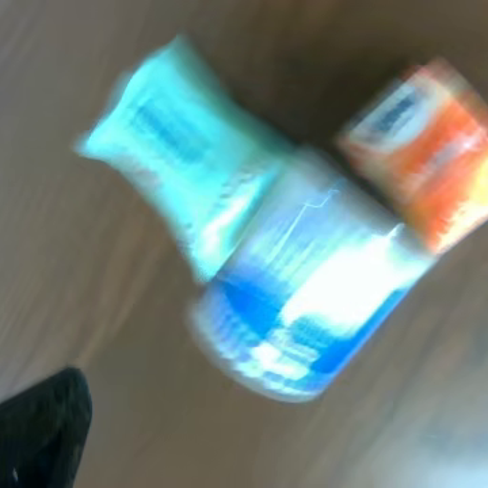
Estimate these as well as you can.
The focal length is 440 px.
### Seen from the camera, which direction should I sweep my arm to get from the pale green pack over to the orange packet at (x=429, y=144): right or left?
right

### To tap the pale green pack on the edge nearest to the gripper, which edge should the gripper aim for, left or right as seen by the camera?
right

